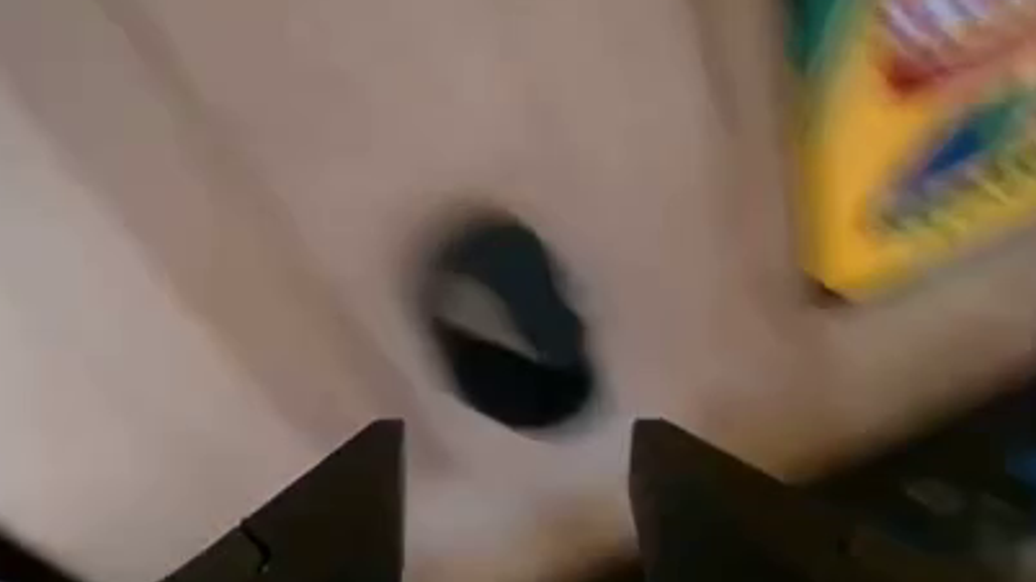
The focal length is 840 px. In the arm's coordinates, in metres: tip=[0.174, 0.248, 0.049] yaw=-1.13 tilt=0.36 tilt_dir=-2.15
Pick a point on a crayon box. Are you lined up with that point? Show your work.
Crayon box: pixel (993, 65)
Going straight down, the gripper lands at: (441, 208)
Offset right in the image ≈ 0.100 m
Offset up in the image ≈ 0.025 m
Image right, in the arm's axes = (cos(yaw), sin(yaw)) = (cos(-1.13), sin(-1.13)) = (0.427, -0.904)
Image up, in the arm's axes = (-sin(yaw), cos(yaw)) = (0.904, 0.427)
Move = offset right × image right + offset up × image up = 0.100 × (0.427, -0.904) + 0.025 × (0.904, 0.427) = (0.065, -0.080) m
New position = tip + move = (0.174, 0.248) + (0.065, -0.080) = (0.239, 0.168) m
Length of the move = √(0.065² + (-0.080)²) = 0.103 m
Lined up (within 0.02 m)? 0.103 ≥ 0.02, so no
